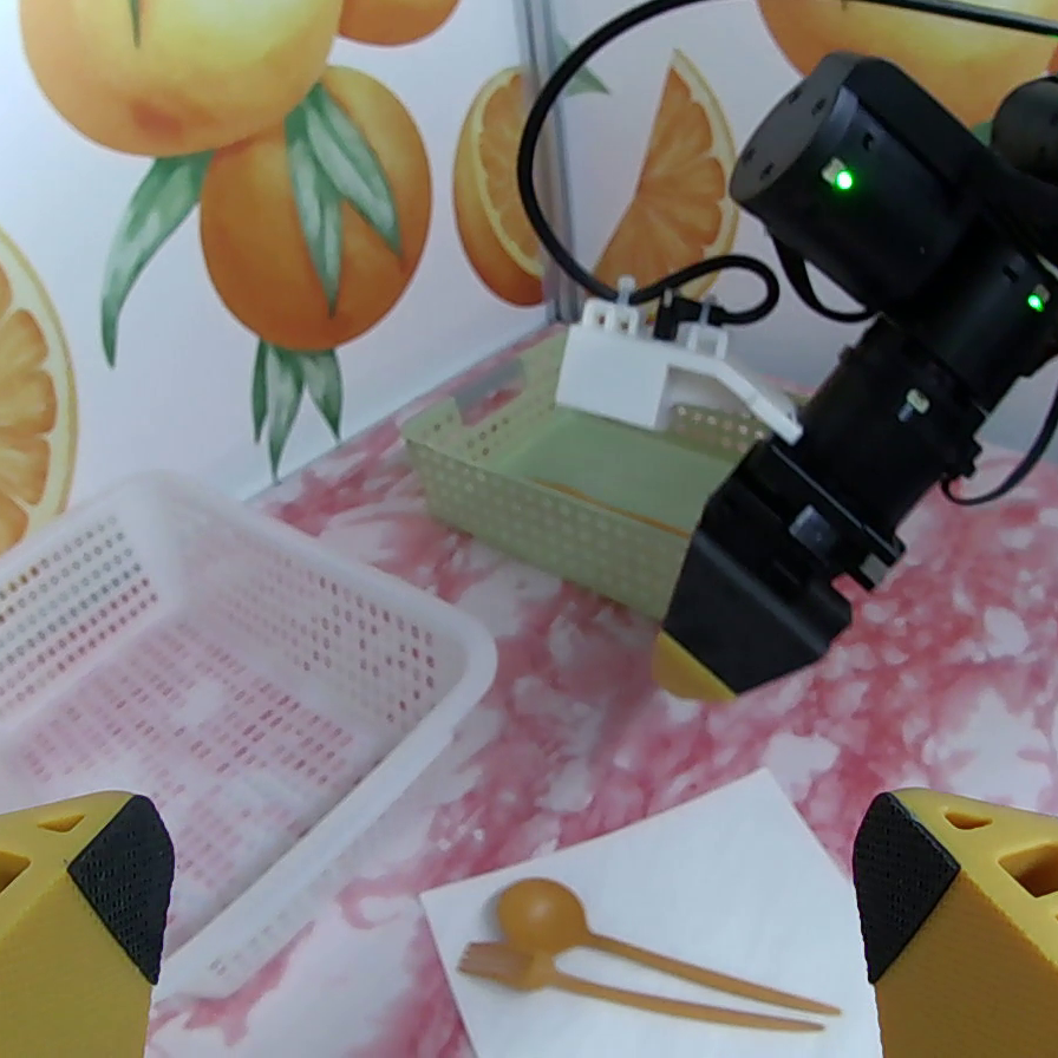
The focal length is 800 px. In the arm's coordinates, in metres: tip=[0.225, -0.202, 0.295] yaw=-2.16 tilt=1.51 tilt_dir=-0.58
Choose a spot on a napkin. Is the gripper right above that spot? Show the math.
Napkin: at (724, 883)
Where the gripper would land: below the picture
Offset right in the picture ≈ 0.092 m
Offset up in the picture ≈ 0.131 m
Picture right, in the arm's axes = (cos(yaw), sin(yaw)) = (cos(-2.16), sin(-2.16)) = (-0.556, -0.831)
Picture up, in the arm's axes = (-sin(yaw), cos(yaw)) = (0.831, -0.556)
Move = offset right × picture right + offset up × picture up = 0.092 × (-0.556, -0.831) + 0.131 × (0.831, -0.556) = (0.058, -0.149) m
Goal = tip + move = (0.225, -0.202) + (0.058, -0.149) = (0.283, -0.351) m
Distance to move = √(0.058² + (-0.149)²) = 0.160 m
Lined up (within 0.02 m)? 0.160 ≥ 0.02, so no
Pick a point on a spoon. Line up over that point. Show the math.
Spoon: at (541, 916)
Where the gripper would land: below the picture
Offset right in the picture ≈ -0.001 m
Offset up in the picture ≈ 0.117 m
Picture right, in the arm's axes = (cos(yaw), sin(yaw)) = (cos(-2.16), sin(-2.16)) = (-0.556, -0.831)
Picture up, in the arm's axes = (-sin(yaw), cos(yaw)) = (0.831, -0.556)
Move = offset right × picture right + offset up × picture up = -0.001 × (-0.556, -0.831) + 0.117 × (0.831, -0.556) = (0.098, -0.064) m
Goal = tip + move = (0.225, -0.202) + (0.098, -0.064) = (0.323, -0.266) m
Distance to move = √(0.098² + (-0.064)²) = 0.117 m
Lined up before moving (within 0.02 m)? 0.117 ≥ 0.02, so no
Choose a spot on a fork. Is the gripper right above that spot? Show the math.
Fork: at (524, 972)
Where the gripper would land: below the picture
Offset right in the picture ≈ -0.010 m
Offset up in the picture ≈ 0.089 m
Picture right, in the arm's axes = (cos(yaw), sin(yaw)) = (cos(-2.16), sin(-2.16)) = (-0.556, -0.831)
Picture up, in the arm's axes = (-sin(yaw), cos(yaw)) = (0.831, -0.556)
Move = offset right × picture right + offset up × picture up = -0.010 × (-0.556, -0.831) + 0.089 × (0.831, -0.556) = (0.080, -0.041) m
Goal = tip + move = (0.225, -0.202) + (0.080, -0.041) = (0.305, -0.243) m
Distance to move = √(0.080² + (-0.041)²) = 0.090 m
Lined up (within 0.02 m)? 0.090 ≥ 0.02, so no
